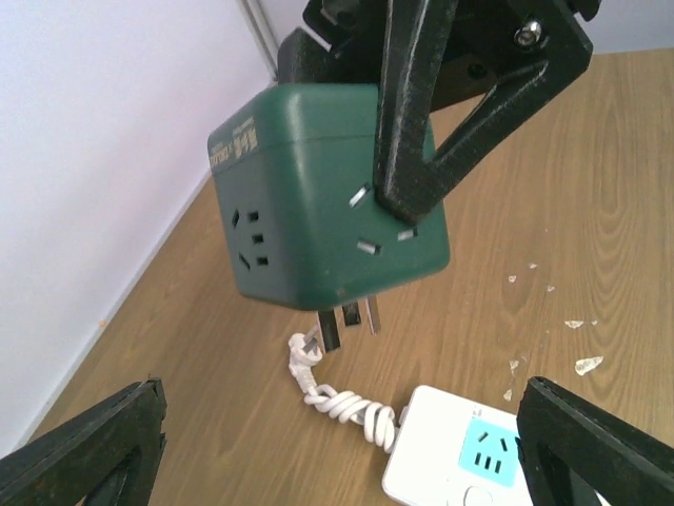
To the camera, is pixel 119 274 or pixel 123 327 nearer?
pixel 123 327

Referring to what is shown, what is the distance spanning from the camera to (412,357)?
1.160 feet

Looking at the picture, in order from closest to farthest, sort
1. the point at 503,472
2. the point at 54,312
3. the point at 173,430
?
1. the point at 503,472
2. the point at 173,430
3. the point at 54,312

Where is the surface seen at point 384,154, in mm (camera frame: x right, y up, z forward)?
(13, 26, 106)

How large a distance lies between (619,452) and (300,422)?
1.037 ft

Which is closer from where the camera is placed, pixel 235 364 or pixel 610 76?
pixel 235 364

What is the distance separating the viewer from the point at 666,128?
415mm

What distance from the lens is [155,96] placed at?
53.5 cm

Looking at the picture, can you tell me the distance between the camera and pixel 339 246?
4.11 inches

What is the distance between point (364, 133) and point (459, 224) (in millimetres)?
338

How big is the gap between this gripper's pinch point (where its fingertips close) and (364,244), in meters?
0.041

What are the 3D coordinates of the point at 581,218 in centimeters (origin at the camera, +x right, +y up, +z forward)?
(23.0, 3.6, 38.2)

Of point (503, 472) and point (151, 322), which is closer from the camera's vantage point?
point (503, 472)

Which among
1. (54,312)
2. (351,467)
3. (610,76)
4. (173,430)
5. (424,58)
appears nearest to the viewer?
(424,58)

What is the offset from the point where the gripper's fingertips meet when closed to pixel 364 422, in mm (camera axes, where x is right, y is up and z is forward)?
(21, -87, 208)

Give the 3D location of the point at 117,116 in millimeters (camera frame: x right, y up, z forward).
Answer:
(-261, 168, 490)

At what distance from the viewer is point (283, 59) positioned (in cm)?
16.7

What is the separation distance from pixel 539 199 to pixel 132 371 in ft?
1.502

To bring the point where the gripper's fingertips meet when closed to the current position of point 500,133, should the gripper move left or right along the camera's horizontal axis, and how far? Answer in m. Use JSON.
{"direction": "right", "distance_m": 0.047}

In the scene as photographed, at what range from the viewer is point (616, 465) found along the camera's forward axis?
63 mm

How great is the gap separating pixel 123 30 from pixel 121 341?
36.5cm

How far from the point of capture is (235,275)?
136mm

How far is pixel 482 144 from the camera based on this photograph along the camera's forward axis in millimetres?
117

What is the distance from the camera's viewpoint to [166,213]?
573 millimetres

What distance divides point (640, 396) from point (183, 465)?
1.193ft

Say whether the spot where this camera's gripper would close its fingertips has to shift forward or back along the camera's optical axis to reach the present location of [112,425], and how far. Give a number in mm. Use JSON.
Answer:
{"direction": "back", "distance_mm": 18}

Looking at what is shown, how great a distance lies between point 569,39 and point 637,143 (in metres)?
0.383
